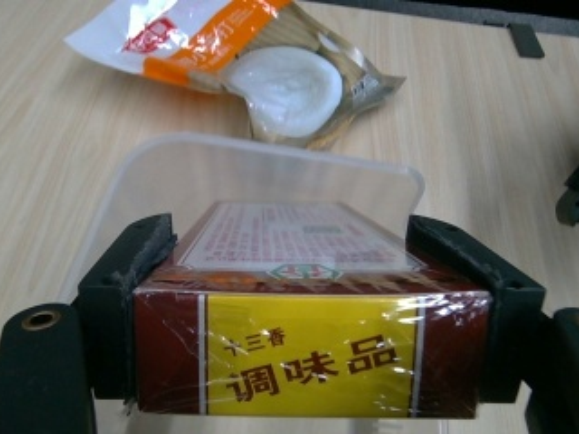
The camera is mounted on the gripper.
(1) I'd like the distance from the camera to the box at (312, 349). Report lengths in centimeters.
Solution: The box at (312, 349) sits about 6.9 centimeters away.
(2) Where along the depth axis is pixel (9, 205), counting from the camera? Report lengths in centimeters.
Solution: The camera is 23.9 centimeters from pixel (9, 205).
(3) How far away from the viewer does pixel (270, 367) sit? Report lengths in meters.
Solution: Looks like 0.069 meters.
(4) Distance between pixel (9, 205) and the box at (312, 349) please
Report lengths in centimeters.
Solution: It's about 25.4 centimeters.
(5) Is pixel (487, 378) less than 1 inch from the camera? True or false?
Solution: false
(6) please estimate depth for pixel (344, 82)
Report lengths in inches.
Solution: 11.5 inches.
